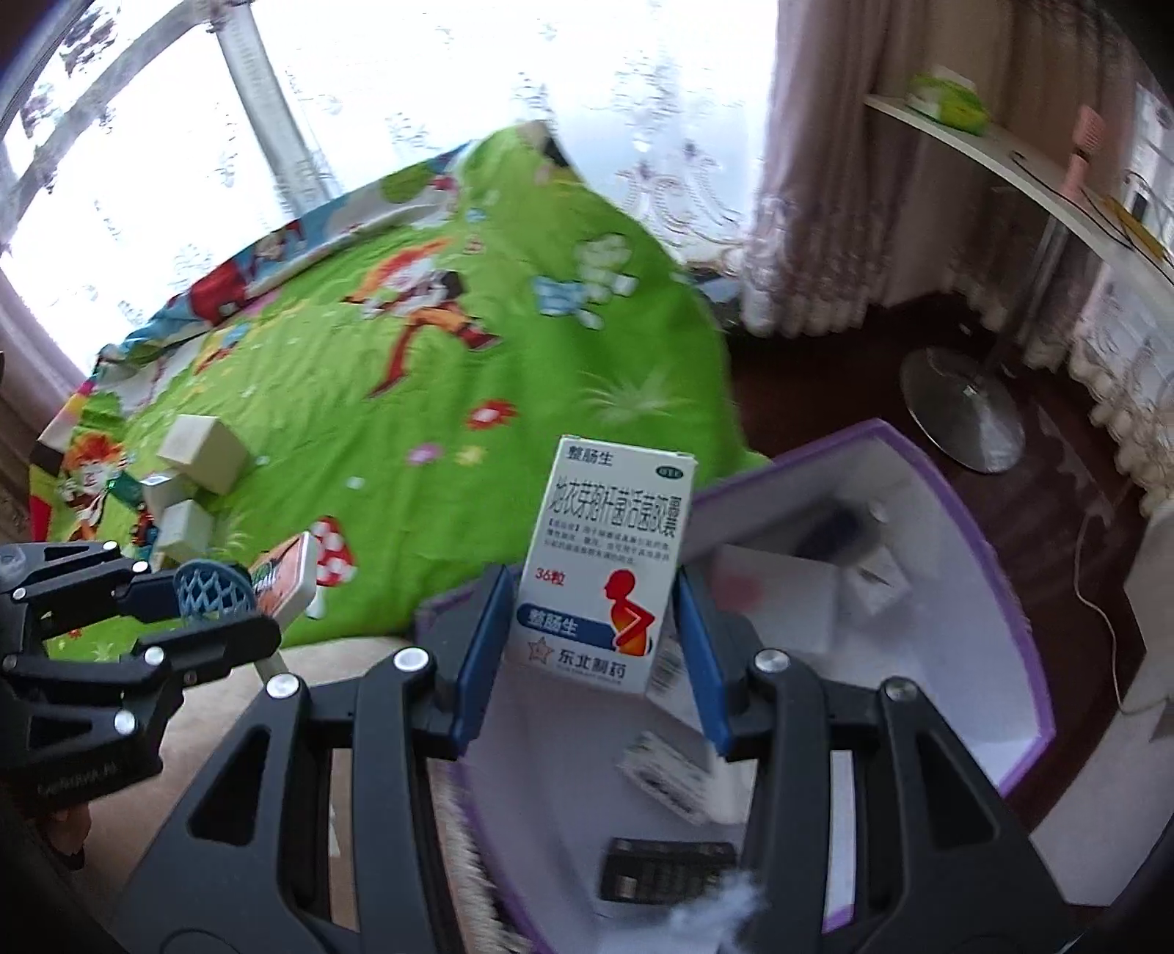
Q1. the white medicine box seen at (613, 565), width
Report lengths in m. Roughly is fine.
A1. 0.04 m

Q2. Who is nearer to the camera, the white medicine box seen at (613, 565) or the purple-rimmed box seen at (970, 533)?
A2. The white medicine box

Q3. Length of the straight line joining the purple-rimmed box seen at (970, 533) and the white medicine box seen at (613, 565), in m? Roughly is fine.
A3. 0.23 m

